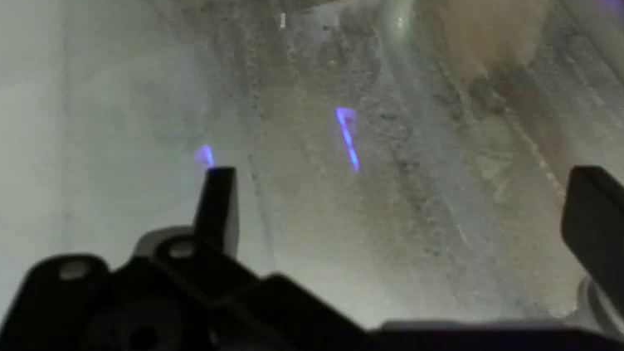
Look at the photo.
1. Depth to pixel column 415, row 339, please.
about 0.099 metres
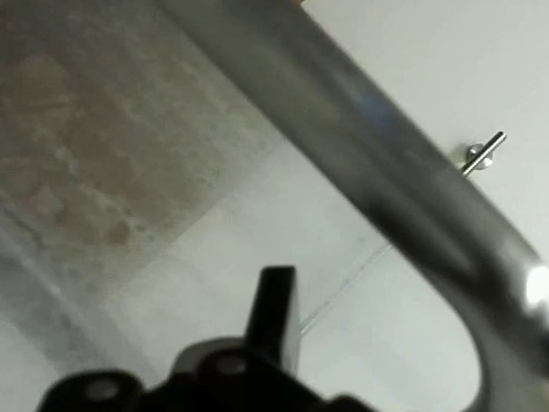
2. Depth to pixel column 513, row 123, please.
about 1.301 metres
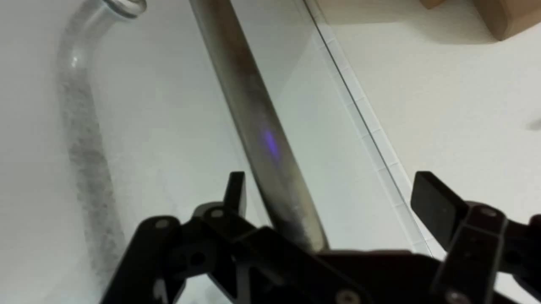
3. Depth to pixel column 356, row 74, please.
about 0.976 metres
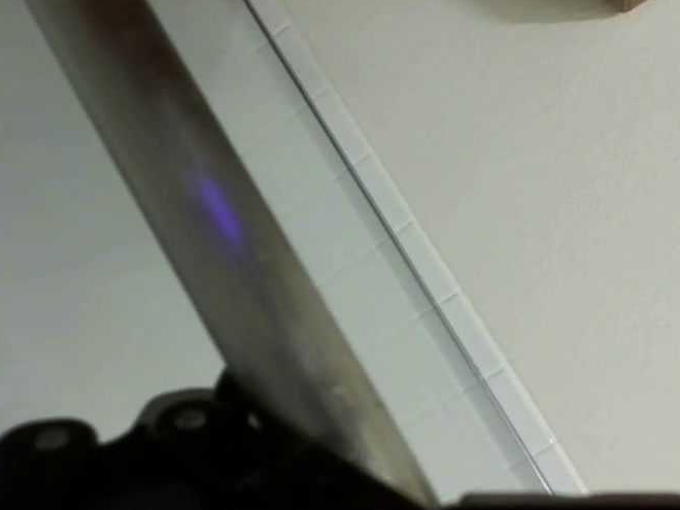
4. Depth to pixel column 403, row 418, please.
about 1.048 metres
